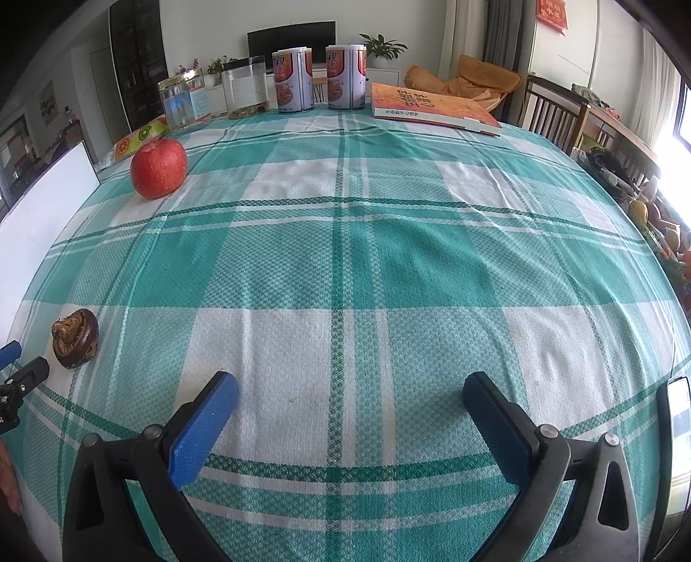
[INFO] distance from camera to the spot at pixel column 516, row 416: 6.8 cm
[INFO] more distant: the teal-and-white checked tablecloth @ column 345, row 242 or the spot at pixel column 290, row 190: the spot at pixel column 290, row 190
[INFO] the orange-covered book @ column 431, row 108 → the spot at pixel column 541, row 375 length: 38.4 cm
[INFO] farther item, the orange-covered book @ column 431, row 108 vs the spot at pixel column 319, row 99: the spot at pixel column 319, row 99
